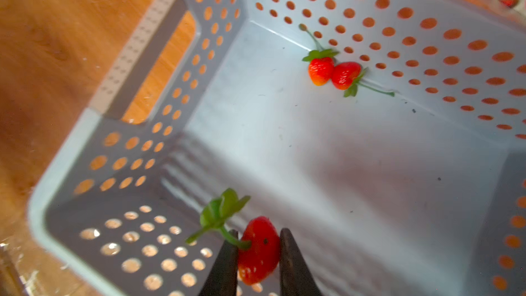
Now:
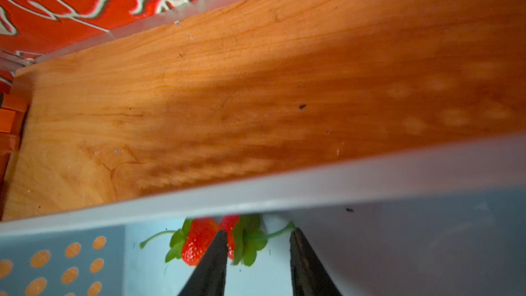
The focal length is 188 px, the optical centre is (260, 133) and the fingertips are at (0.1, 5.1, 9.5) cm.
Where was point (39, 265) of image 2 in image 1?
[199, 0]
